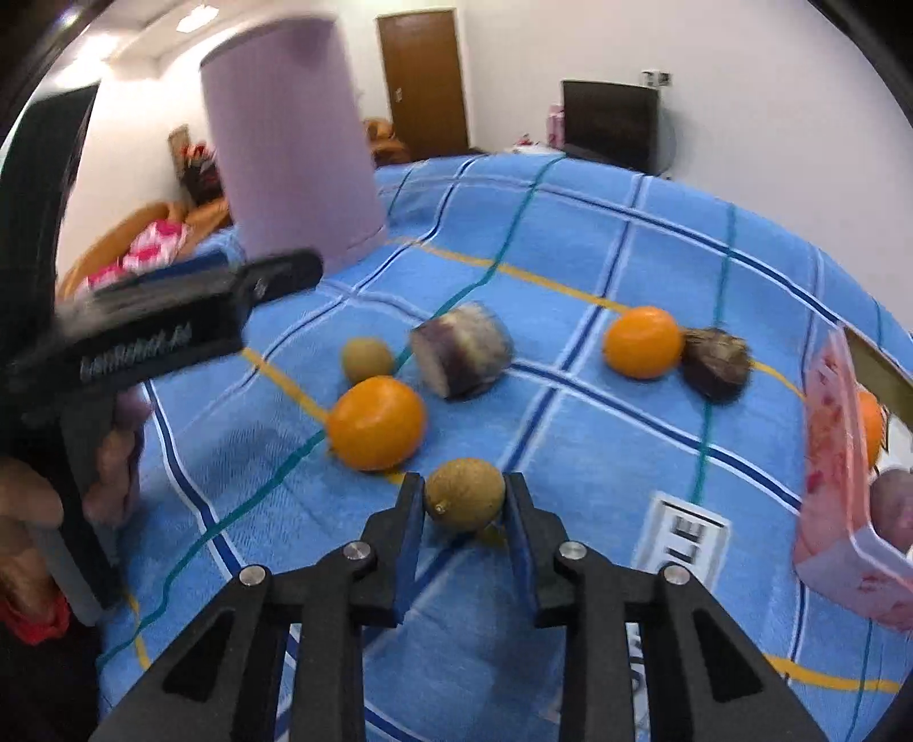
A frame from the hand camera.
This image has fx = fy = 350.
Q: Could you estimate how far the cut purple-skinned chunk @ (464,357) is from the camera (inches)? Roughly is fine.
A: about 6 inches
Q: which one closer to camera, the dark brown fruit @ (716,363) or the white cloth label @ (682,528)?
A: the white cloth label
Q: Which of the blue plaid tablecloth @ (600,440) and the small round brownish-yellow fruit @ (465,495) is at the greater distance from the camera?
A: the blue plaid tablecloth
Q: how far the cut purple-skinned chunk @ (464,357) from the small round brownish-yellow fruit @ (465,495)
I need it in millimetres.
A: about 63 millimetres
